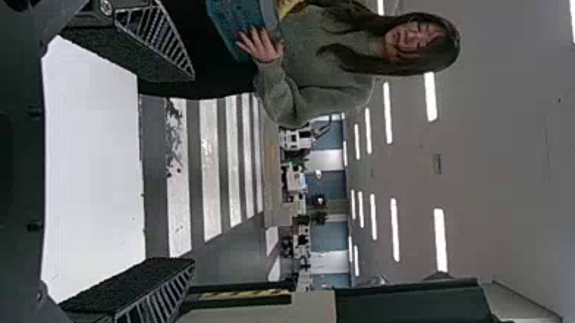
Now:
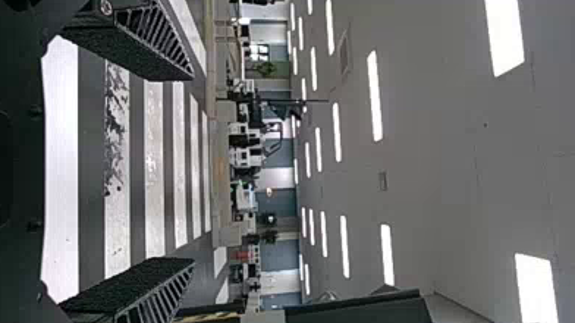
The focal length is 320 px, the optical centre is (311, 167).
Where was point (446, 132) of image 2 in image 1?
[511, 110]
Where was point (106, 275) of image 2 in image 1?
[169, 250]
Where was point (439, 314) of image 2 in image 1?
[499, 306]
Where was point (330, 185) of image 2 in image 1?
[380, 167]
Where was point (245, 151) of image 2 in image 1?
[295, 134]
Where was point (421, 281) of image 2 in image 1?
[479, 270]
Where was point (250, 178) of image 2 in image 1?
[299, 160]
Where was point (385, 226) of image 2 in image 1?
[438, 211]
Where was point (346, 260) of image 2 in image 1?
[397, 244]
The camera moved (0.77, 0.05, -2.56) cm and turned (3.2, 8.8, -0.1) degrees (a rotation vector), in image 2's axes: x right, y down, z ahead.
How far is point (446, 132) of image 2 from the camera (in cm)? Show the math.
Match in image 1: (511, 110)
Lens distortion: small
With the camera's turn undone = (511, 110) rotated by (-3.2, -8.8, 0.1) degrees = (447, 132)
Disparity in x = 447 - 446 = 1 px, too small to triangulate
Estimated depth ≈ 281.3 cm
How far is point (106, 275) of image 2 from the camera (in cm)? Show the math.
Match in image 1: (169, 250)
Lens distortion: small
With the camera's turn undone = (169, 250) rotated by (-3.2, -8.8, 0.1) degrees = (102, 277)
Disparity in x = 102 - 106 = -4 px, too small to triangulate
Estimated depth ≈ 217.1 cm
